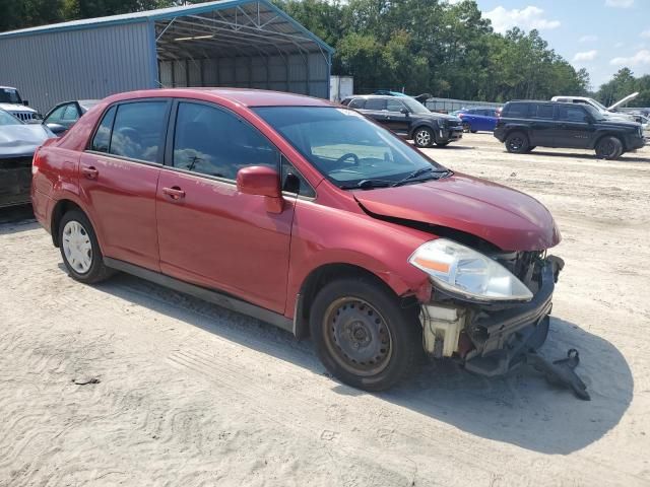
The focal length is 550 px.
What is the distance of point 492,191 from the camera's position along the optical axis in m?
3.82

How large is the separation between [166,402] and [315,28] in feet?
185

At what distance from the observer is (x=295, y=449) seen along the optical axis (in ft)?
9.40

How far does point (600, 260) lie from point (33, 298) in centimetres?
587

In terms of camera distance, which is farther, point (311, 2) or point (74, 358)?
point (311, 2)

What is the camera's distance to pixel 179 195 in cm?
404

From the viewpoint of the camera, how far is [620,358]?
156 inches

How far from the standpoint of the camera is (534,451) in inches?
114

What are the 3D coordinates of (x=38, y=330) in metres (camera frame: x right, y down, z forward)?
(-2.17, 0.66, 4.18)

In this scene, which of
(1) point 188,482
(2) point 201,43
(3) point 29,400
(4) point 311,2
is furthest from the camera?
(4) point 311,2

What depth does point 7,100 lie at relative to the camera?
17562 millimetres

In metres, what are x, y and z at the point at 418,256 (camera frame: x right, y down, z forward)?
(0.52, 0.07, 3.03)

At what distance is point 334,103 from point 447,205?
5.87 ft

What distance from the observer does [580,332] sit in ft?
14.4

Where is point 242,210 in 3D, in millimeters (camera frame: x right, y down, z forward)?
(-555, -221, 3703)

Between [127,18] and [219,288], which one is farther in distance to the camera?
[127,18]

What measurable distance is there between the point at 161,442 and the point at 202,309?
184 centimetres

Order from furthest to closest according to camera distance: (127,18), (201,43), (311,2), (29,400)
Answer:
(311,2)
(201,43)
(127,18)
(29,400)

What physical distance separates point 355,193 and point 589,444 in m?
1.91

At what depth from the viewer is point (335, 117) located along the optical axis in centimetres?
434

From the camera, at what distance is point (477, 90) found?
77.4 meters

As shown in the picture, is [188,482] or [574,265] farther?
[574,265]

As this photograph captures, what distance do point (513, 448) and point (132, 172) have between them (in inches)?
132
